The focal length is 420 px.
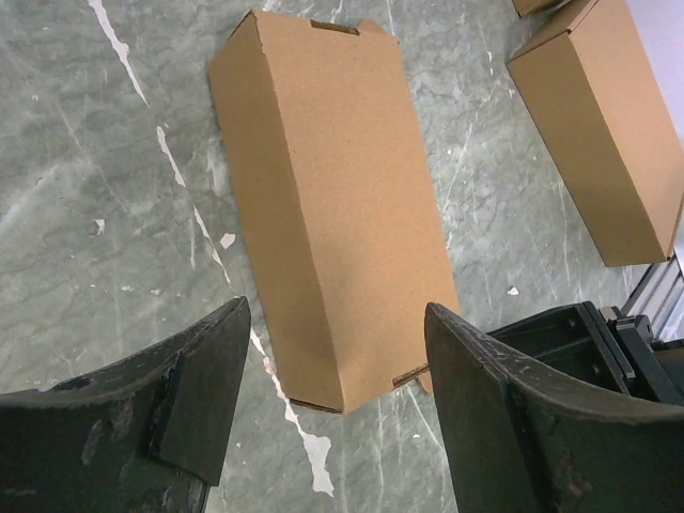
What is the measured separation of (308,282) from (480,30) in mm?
332

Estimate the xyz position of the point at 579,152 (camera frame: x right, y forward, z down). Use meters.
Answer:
(0.237, 0.412, -0.106)

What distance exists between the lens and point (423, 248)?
221mm

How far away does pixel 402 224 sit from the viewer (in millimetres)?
214

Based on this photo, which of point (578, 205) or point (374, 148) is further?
point (578, 205)

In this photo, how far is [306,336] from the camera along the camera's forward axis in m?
0.194

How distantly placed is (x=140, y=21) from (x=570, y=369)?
0.978 ft

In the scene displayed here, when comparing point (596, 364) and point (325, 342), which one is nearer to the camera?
point (325, 342)

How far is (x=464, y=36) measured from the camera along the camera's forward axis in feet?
1.207

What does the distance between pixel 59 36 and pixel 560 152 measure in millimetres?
425

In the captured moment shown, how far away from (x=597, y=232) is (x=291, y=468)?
0.415 metres

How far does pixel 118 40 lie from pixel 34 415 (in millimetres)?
204

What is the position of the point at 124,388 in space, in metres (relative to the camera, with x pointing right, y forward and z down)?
(-0.038, 0.073, 0.023)

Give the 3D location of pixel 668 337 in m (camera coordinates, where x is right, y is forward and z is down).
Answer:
(0.450, 0.568, 0.107)

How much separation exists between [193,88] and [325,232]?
0.107 metres

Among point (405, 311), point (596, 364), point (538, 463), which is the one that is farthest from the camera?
point (596, 364)

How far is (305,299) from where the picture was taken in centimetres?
18.9

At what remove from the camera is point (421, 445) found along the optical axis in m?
0.275

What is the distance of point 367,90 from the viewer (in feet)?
0.695

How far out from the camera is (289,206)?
0.185 metres

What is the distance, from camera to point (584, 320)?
24.4 cm

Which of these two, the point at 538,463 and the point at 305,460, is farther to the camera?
the point at 305,460

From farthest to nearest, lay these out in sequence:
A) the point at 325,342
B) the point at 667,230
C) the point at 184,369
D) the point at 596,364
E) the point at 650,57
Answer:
the point at 650,57 > the point at 667,230 > the point at 596,364 > the point at 325,342 > the point at 184,369
